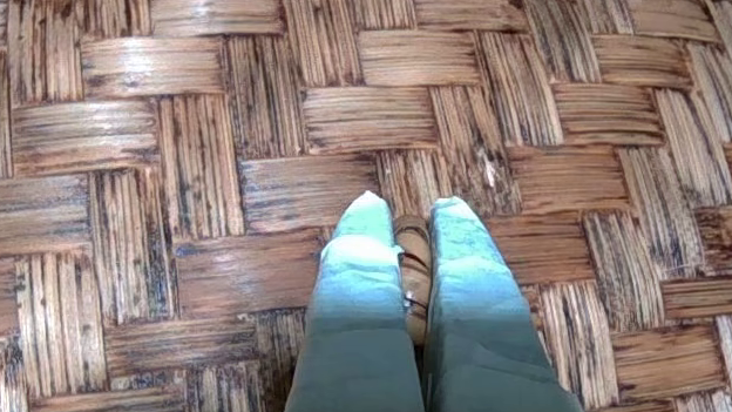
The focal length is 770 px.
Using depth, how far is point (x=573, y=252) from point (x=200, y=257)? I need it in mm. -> approximately 73 millimetres
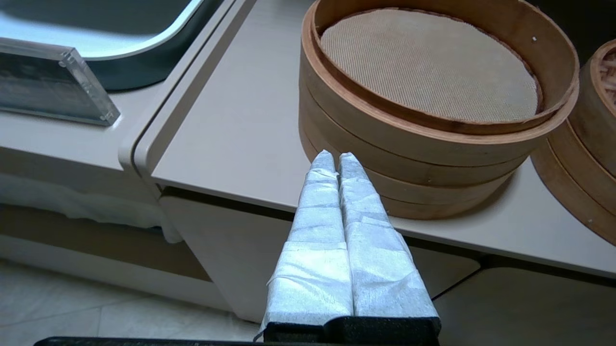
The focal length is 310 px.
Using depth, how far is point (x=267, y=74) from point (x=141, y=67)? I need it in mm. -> approximately 159 millimetres
